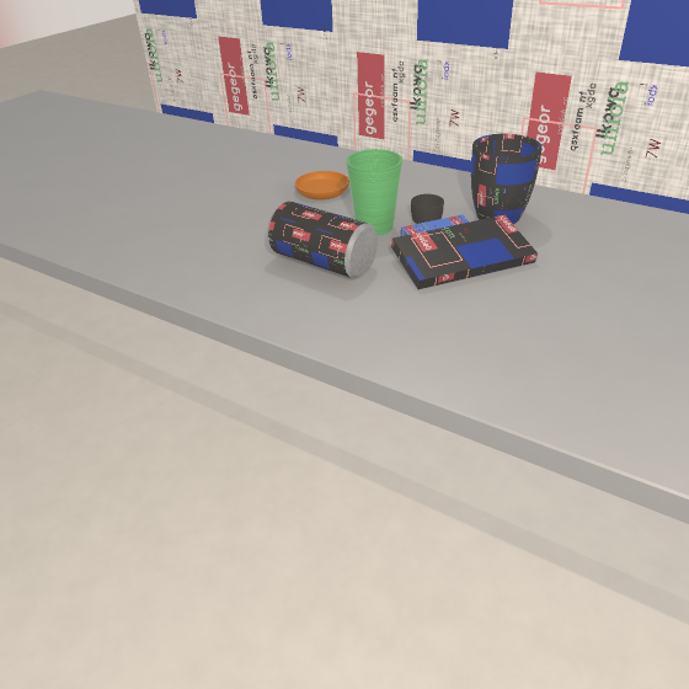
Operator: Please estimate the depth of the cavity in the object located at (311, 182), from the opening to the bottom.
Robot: ~1.0 centimetres
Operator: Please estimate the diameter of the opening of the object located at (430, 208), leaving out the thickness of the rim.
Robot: ~4.2 centimetres
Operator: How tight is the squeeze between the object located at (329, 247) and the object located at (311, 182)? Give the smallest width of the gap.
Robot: ~11.6 centimetres
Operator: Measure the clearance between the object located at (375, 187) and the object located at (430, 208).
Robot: ~2.4 centimetres
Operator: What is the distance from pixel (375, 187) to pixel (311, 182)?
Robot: ~21.0 centimetres
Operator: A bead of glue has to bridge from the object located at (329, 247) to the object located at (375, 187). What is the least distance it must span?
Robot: ~5.1 centimetres
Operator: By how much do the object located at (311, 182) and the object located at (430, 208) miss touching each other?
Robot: ~11.7 centimetres
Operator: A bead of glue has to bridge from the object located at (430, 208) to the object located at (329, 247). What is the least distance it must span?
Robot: ~11.3 centimetres
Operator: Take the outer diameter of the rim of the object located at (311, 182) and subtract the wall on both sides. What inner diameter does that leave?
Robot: ~7.8 centimetres
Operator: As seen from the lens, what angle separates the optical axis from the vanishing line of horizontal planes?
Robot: ~38 deg
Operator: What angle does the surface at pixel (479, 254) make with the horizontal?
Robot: ~10 deg
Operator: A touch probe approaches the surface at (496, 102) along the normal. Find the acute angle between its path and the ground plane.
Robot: ~0 deg
